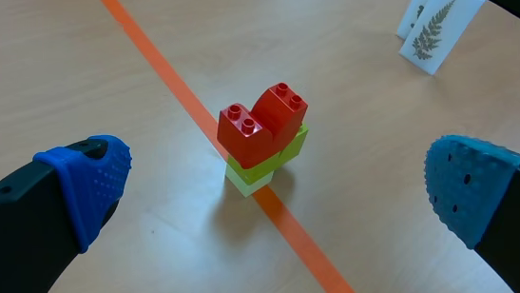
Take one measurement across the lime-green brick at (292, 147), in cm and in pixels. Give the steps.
Real span ≈ 4.2 cm
Endpoints: (279, 165), (308, 129)
Span in pixels = √((308 − 279)² + (165 − 129)²) = 46 px
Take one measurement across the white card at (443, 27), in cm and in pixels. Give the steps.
Real span ≈ 5.4 cm
Endpoints: (422, 13), (459, 37)
Span in pixels = √((459 − 422)² + (37 − 13)²) = 44 px
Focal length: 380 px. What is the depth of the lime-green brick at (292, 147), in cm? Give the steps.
Distance = focal length × real span ÷ span in pixels = 380 × 4.2 ÷ 46 = 34.7 cm
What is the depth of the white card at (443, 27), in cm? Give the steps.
Distance = focal length × real span ÷ span in pixels = 380 × 5.4 ÷ 44 = 46.6 cm
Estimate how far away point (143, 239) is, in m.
0.303
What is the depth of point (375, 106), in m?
0.432
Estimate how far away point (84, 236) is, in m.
0.093
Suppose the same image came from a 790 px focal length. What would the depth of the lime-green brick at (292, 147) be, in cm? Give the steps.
Distance = focal length × real span ÷ span in pixels = 790 × 4.2 ÷ 46 = 72.1 cm
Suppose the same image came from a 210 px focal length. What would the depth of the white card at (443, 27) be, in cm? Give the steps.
Distance = focal length × real span ÷ span in pixels = 210 × 5.4 ÷ 44 = 25.8 cm
